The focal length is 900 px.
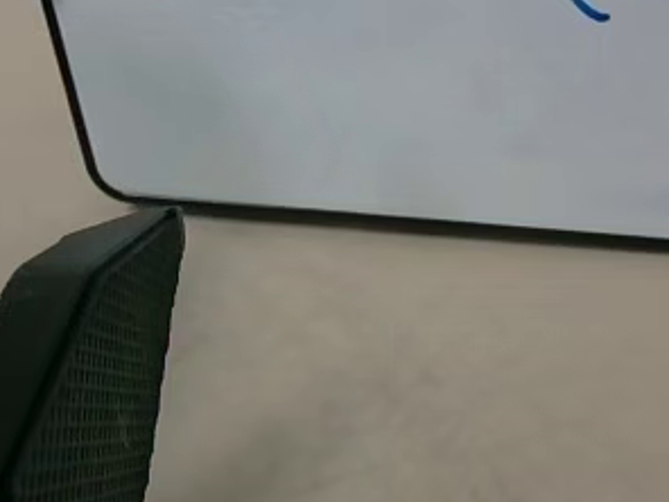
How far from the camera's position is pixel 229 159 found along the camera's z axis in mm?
290

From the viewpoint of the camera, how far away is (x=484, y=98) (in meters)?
0.249

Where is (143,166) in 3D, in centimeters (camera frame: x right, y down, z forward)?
(-6.5, -2.9, 30.4)

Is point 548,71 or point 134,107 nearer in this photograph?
point 548,71

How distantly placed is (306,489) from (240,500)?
0.017 m

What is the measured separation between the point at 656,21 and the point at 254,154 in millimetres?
129

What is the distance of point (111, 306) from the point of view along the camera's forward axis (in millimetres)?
79

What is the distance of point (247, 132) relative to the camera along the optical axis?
11.09 inches

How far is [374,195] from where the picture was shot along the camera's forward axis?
28.2cm

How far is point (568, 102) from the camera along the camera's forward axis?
0.243 metres

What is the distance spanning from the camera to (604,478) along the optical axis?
0.219m

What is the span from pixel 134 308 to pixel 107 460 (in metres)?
0.015

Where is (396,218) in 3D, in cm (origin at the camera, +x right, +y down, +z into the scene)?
(2.0, -1.1, 28.8)

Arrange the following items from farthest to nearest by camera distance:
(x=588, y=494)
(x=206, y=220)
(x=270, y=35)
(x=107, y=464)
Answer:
(x=206, y=220) → (x=270, y=35) → (x=588, y=494) → (x=107, y=464)

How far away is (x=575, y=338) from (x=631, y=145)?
0.055m

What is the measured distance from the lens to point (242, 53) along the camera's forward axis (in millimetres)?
264

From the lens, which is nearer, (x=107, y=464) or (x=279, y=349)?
(x=107, y=464)

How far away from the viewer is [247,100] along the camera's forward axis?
0.274 meters

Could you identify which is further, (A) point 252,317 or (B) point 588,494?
(A) point 252,317

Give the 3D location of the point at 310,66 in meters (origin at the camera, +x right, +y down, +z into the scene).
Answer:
(-0.007, -0.055, 0.260)

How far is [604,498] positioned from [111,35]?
0.630 feet

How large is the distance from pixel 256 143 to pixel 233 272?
1.68 inches

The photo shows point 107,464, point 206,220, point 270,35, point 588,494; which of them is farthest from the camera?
point 206,220
